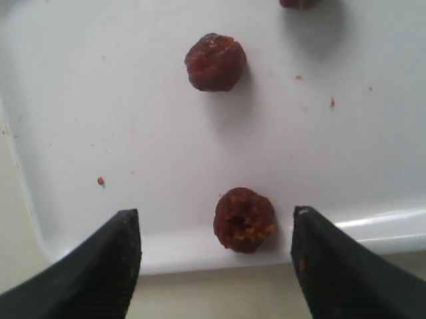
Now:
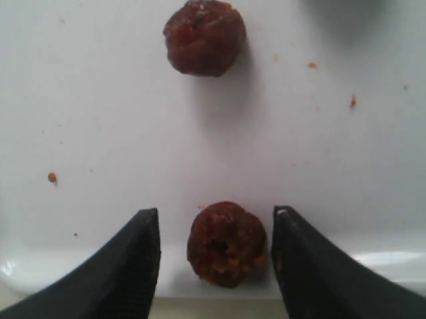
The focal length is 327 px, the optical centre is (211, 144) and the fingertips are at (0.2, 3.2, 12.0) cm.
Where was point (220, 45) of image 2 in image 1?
[227, 68]
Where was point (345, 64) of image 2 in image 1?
[323, 75]
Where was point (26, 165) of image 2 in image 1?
[79, 172]
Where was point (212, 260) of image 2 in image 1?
[234, 231]
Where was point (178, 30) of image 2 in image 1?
[195, 59]
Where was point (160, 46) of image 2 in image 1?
[181, 72]
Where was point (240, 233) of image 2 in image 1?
[253, 209]
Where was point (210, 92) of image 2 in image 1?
[222, 103]
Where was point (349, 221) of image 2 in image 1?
[339, 195]
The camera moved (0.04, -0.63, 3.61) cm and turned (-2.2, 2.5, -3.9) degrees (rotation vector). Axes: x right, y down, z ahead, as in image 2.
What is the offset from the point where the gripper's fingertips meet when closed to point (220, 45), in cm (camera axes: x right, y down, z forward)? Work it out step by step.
Same point in image 1: (227, 68)
Lens distortion: small
With the camera's turn undone = (227, 68) rotated by (2.2, -2.5, 3.9) degrees = (218, 56)
Disparity in y = 56 - 45 = 11 px
Pixels from centre = 56 - 144 = -88 px
Depth = (focal length · move down - pixels from centre · move ahead) / disparity = (327 · (-0.63) - (-88) · 3.61) / 11 = (-206.01 - (-317.68)) / 11 = 111.67 / 11 = 10.2 cm
Right of the camera = (x - centre x) · depth / focal length = (220 - 211) · 10.2 / 327 = 0.3 cm
Down from the camera = (y - centre y) · depth / focal length = (45 - 144) · 10.2 / 327 = -3.1 cm
Offset = (right, down, depth) - fingertips = (0.3, -3.1, 10.2) - (0.2, 3.2, 12.0) = (0.1, -6.3, -1.8) cm
Is that point where the fingertips would close? no
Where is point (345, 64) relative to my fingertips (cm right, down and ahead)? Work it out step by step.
Same point in image 1: (323, 75)
Lens distortion: small
With the camera's turn undone = (323, 75) rotated by (2.2, -2.5, 3.9) degrees = (313, 70)
Disparity in x = 313 - 345 = -32 px
Pixels from centre = 313 - 211 = 102 px
Depth = (focal length · move right - pixels from centre · move ahead) / disparity = (327 · 0.04 - 102 · 3.61) / (-32) = (13.08 - 368.22) / (-32) = -355.14 / (-32) = 11.1 cm
Right of the camera = (x - centre x) · depth / focal length = (345 - 211) · 11.1 / 327 = 4.5 cm
Down from the camera = (y - centre y) · depth / focal length = (64 - 144) · 11.1 / 327 = -2.7 cm
Offset = (right, down, depth) - fingertips = (4.5, -2.7, 11.1) - (0.2, 3.2, 12.0) = (4.3, -5.9, -0.9) cm
Is that point where the fingertips would close? no
